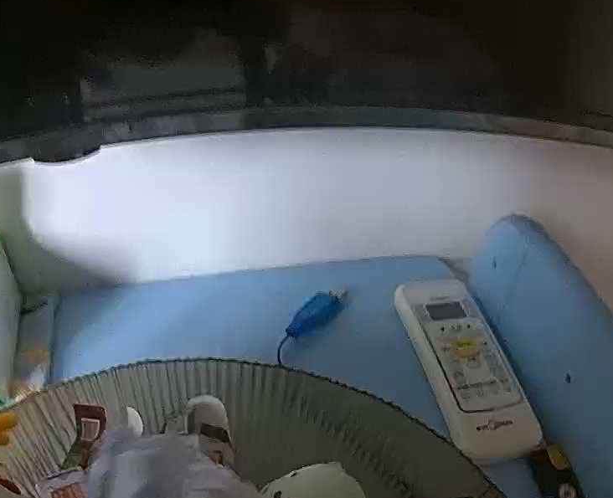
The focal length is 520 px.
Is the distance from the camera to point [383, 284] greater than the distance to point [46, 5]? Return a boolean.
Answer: True
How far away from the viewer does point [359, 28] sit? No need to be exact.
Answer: Approx. 7 inches
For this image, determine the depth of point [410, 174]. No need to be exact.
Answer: Approx. 13 inches
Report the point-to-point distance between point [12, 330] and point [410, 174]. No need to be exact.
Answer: Approx. 11 inches
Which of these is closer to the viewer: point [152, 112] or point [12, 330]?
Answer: Point [152, 112]
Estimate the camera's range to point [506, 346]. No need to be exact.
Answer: Approx. 12 inches
